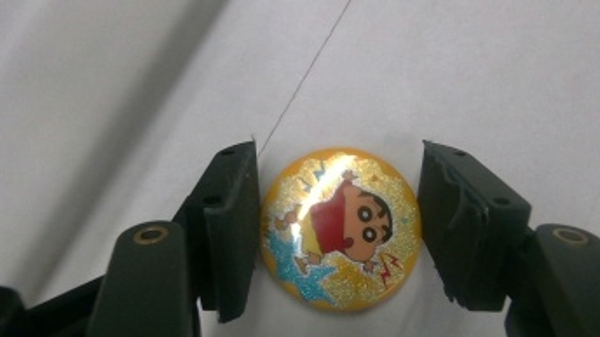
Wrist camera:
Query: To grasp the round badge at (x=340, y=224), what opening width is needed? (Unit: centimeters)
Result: roughly 3.9 centimeters
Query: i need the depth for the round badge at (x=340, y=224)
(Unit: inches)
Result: roughly 3.6 inches
